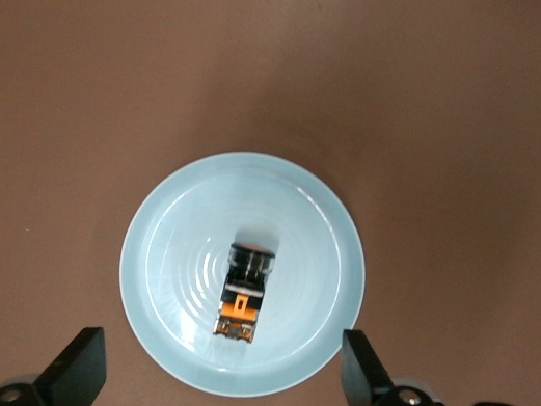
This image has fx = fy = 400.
With respect to the gripper tips, the lateral displacement of the blue plate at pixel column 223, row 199 is 0.4 inches to the left.
Looking down the gripper's axis, the fingertips are behind the blue plate by 6.2 inches.
